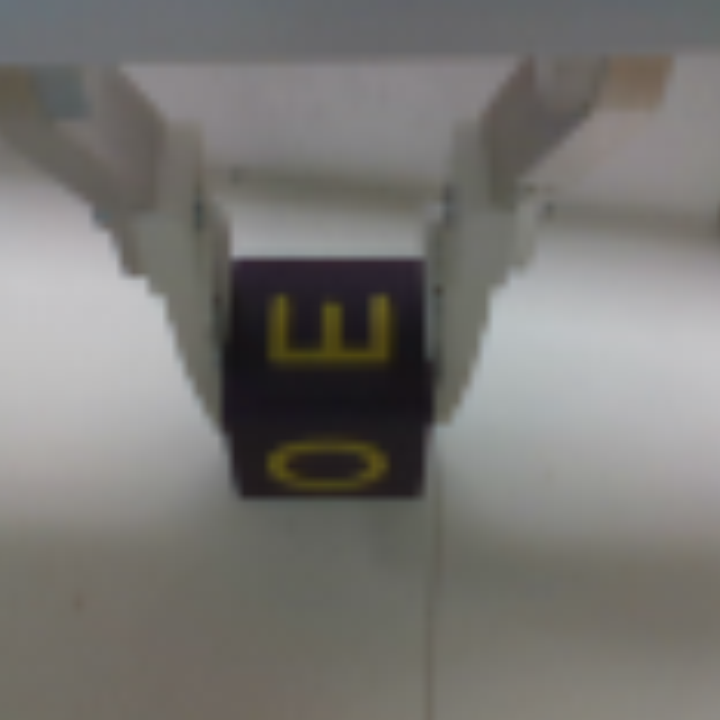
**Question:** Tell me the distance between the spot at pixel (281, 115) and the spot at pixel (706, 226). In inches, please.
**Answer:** 4.5

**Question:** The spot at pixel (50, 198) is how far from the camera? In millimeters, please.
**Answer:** 251

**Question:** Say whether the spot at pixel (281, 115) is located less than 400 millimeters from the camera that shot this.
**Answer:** Yes.

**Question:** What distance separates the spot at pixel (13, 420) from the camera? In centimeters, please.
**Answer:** 21.8

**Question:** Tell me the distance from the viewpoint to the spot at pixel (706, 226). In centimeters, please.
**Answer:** 25.6

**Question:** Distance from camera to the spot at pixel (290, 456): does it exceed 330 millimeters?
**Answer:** No.

